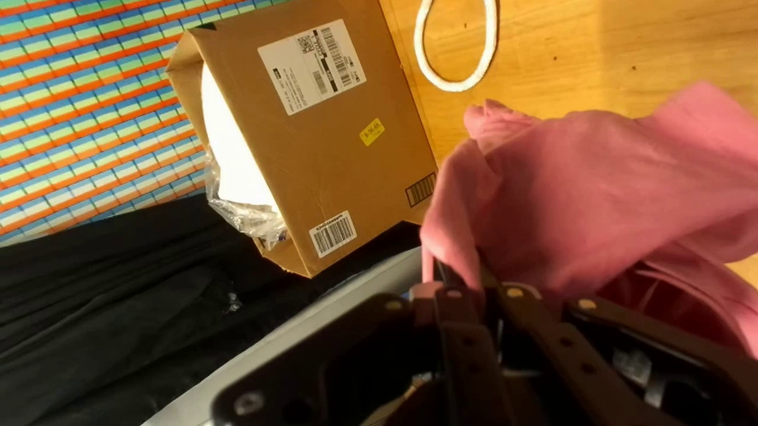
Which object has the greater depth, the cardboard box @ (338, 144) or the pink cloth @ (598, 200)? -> cardboard box
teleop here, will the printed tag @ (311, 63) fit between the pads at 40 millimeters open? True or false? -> False.
